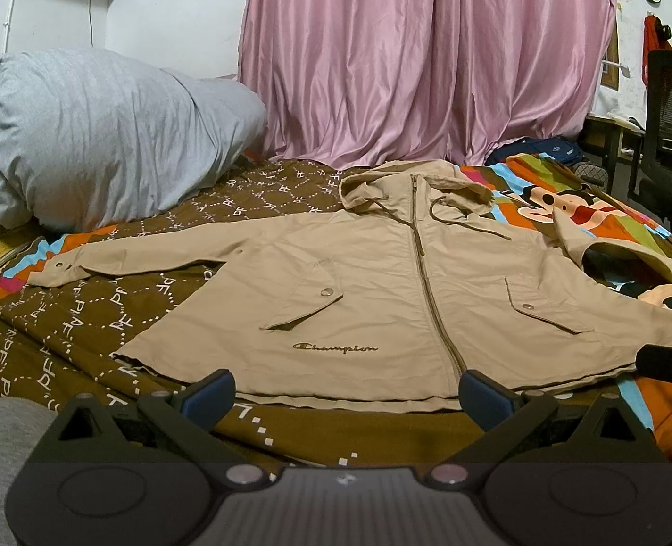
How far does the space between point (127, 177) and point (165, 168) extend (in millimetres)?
113

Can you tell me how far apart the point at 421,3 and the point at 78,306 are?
4.881ft

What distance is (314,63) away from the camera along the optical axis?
4.008 ft

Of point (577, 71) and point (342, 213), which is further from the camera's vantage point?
point (577, 71)

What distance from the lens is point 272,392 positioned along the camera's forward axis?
24.3cm

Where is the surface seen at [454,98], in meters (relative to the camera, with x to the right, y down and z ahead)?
(0.500, -0.754, 1.306)

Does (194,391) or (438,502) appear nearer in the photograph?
(438,502)

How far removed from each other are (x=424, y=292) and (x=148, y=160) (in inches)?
27.52

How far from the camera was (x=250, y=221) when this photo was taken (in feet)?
2.170

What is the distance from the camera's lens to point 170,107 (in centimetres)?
78.8

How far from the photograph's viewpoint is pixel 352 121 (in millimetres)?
1175

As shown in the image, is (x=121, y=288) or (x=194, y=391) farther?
(x=121, y=288)

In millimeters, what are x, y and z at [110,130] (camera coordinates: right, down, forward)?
(-499, -318, 608)

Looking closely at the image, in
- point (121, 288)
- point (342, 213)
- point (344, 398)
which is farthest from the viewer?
point (342, 213)

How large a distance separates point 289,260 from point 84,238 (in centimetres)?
49.9

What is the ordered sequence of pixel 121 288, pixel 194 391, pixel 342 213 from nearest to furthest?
1. pixel 194 391
2. pixel 121 288
3. pixel 342 213

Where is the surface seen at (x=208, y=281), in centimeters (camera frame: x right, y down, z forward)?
(-16.2, 1.0, 42.4)

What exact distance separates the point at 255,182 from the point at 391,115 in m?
0.584

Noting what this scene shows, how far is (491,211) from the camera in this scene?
76.7cm

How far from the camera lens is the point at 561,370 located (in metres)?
0.242

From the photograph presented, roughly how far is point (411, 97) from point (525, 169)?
1.681 ft

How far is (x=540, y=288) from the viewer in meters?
0.415

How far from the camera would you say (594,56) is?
43.28 inches
